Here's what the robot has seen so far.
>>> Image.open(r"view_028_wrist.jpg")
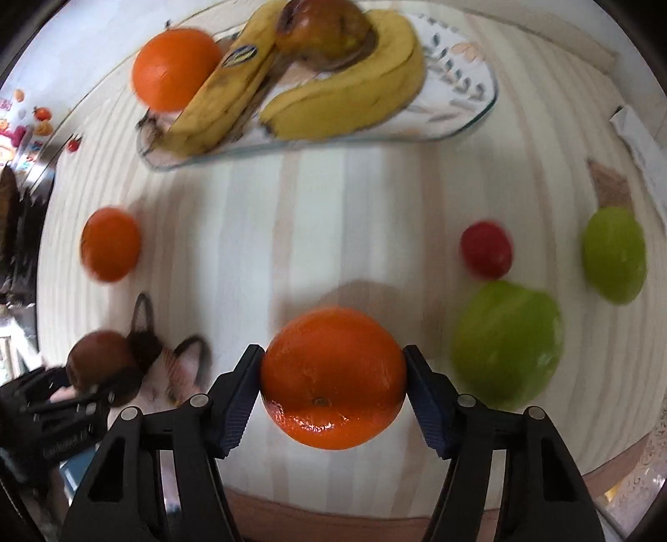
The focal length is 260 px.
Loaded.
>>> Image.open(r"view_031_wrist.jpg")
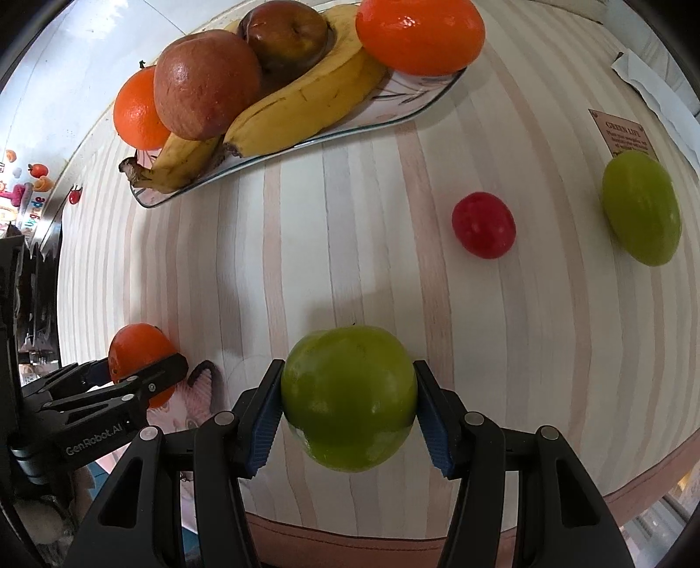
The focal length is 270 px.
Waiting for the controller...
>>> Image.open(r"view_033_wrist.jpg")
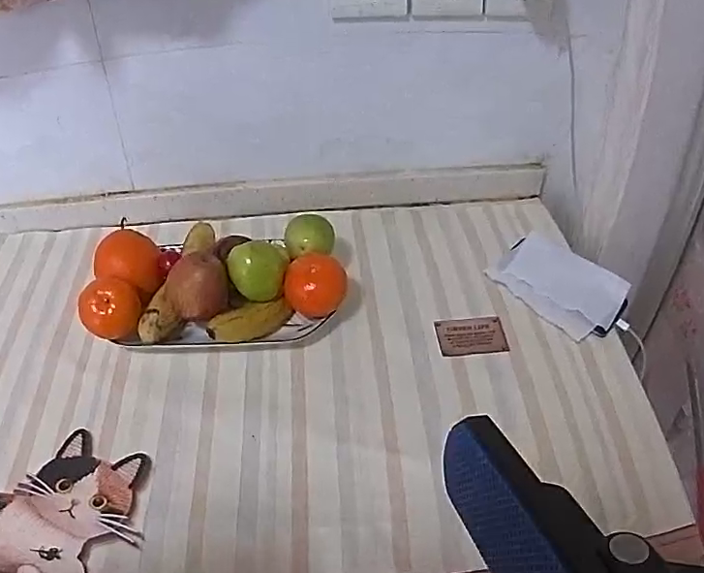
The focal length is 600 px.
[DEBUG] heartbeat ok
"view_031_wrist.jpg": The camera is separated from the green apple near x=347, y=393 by 82 millimeters.
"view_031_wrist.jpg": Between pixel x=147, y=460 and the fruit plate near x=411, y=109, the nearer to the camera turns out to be pixel x=147, y=460.
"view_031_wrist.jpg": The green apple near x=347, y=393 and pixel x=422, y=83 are 164 millimeters apart.
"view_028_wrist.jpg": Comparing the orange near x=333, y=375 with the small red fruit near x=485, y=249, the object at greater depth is the small red fruit.
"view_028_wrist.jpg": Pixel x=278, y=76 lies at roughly 149 millimeters from the camera.
